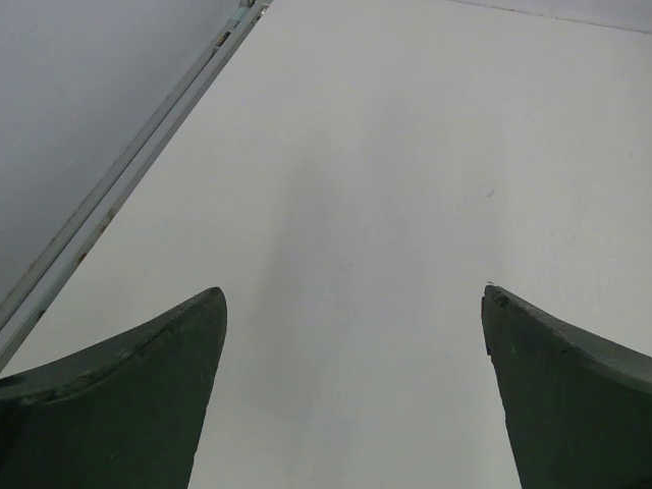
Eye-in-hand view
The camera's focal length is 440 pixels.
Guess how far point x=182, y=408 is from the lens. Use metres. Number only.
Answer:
0.112
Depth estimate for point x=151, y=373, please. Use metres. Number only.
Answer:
0.095
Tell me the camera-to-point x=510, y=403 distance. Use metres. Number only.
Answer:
0.120
